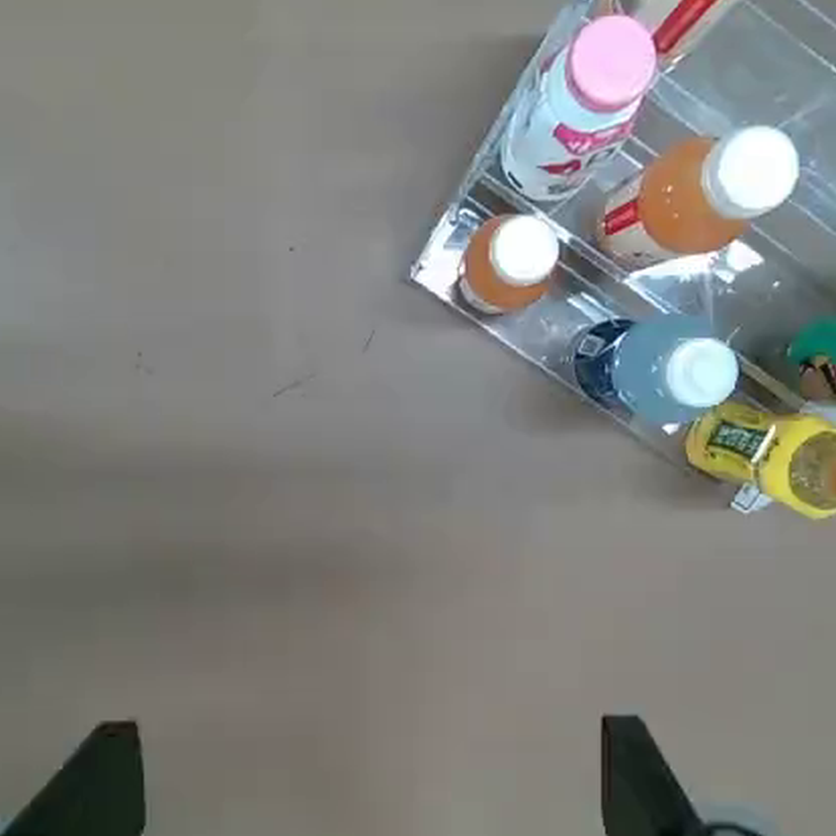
In the image, the sideways direction away from the drink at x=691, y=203 for the gripper is left.
For the yellow bottle versus the drink in the camera frame, the vertical direction is down.
To line up with the yellow bottle, the gripper should sidestep right.
